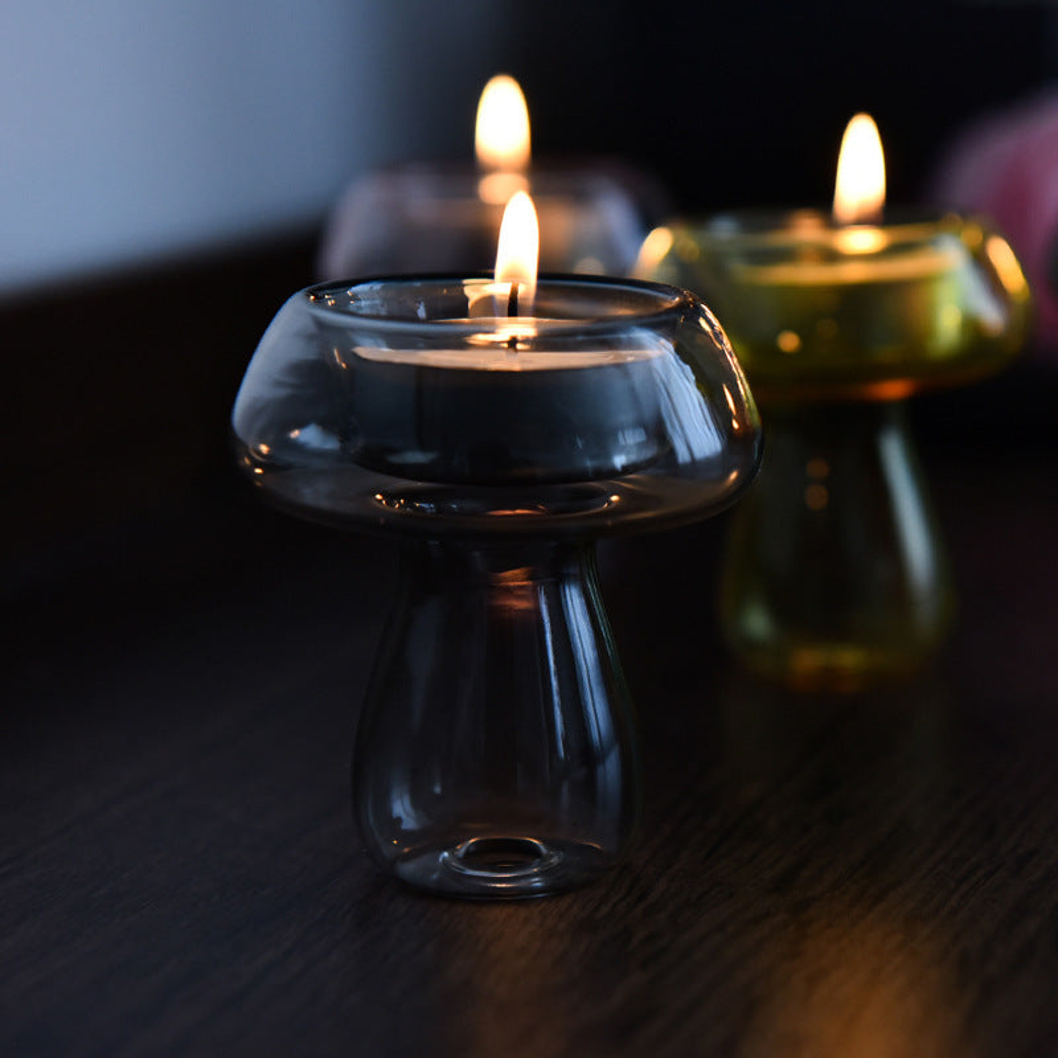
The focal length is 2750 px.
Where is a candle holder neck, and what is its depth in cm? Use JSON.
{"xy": [496, 725], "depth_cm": 34.7}
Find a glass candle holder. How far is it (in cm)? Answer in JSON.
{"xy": [497, 541], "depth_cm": 32.7}
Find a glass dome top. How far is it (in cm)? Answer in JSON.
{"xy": [499, 407], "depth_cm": 32.2}
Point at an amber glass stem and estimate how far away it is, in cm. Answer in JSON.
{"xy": [835, 550], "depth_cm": 44.1}
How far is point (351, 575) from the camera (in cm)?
50.7
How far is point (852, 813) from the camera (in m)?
0.381
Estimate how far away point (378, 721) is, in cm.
35.3
